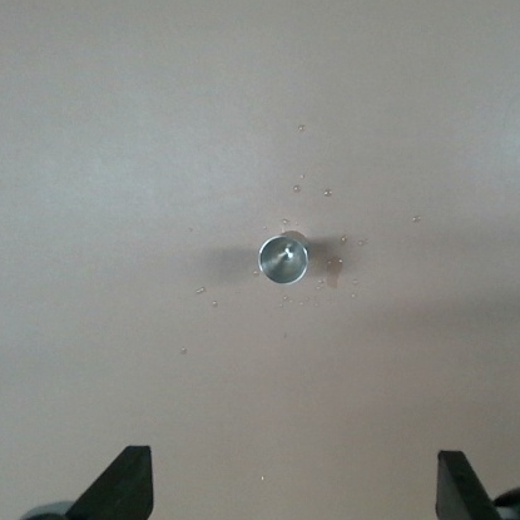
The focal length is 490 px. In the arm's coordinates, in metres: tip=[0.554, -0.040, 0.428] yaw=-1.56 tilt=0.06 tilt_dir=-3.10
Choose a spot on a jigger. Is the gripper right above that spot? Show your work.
Jigger: pixel (282, 260)
Spot straight below the gripper: (317, 288)
Error right in the picture ≈ -0.033 m
Error up in the picture ≈ 0.044 m
Picture right, in the arm's axes = (cos(yaw), sin(yaw)) = (cos(-1.56), sin(-1.56)) = (0.011, -1.000)
Picture up, in the arm's axes = (-sin(yaw), cos(yaw)) = (1.000, 0.011)
Move = error right * picture right + error up * picture up = -0.033 * (0.011, -1.000) + 0.044 * (1.000, 0.011) = (0.044, 0.033) m
Goal = tip + move = (0.554, -0.040) + (0.044, 0.033) = (0.598, -0.007) m
Distance to move = sqrt(0.044^2 + 0.033^2) = 0.055 m
Lined up (within 0.02 m)? 0.055 >= 0.02, so no
